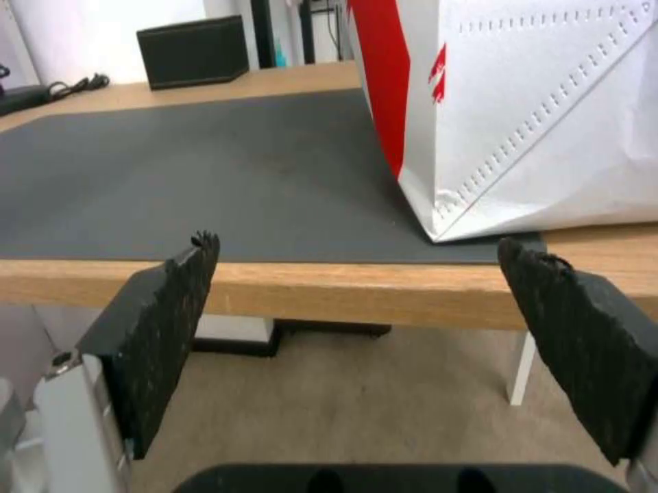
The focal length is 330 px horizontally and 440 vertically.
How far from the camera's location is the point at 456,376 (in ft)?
3.620

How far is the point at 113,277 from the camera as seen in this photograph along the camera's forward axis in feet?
0.806

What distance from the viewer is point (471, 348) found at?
3.871 feet

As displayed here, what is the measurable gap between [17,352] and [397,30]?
1.427 meters

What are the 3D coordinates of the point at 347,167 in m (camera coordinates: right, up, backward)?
(0.017, 0.059, -0.332)

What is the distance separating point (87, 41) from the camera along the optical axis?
88.3 cm

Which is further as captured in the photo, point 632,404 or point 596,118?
point 596,118

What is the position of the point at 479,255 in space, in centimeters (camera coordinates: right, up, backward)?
(9.8, -0.5, -21.8)

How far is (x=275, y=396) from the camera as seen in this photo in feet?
3.661

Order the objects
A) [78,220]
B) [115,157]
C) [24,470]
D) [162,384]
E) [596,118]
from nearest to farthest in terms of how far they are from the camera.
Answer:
[24,470], [162,384], [596,118], [78,220], [115,157]

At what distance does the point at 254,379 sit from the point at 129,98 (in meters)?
0.770

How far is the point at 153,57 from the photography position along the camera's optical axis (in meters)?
0.736

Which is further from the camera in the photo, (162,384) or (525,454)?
(525,454)

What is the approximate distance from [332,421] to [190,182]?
837mm

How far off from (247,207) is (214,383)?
103.1 cm

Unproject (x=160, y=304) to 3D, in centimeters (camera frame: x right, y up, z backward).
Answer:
(-4.4, -1.1, -8.6)

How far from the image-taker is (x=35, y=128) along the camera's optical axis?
0.593 m

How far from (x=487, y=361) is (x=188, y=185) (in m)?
1.098

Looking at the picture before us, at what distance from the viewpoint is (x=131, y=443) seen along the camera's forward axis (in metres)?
0.075

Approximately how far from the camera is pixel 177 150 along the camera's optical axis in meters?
0.427

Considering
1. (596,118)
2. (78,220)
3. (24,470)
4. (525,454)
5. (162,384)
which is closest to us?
(24,470)

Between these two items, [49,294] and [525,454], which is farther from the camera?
[525,454]

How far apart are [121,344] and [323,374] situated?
1.139 metres
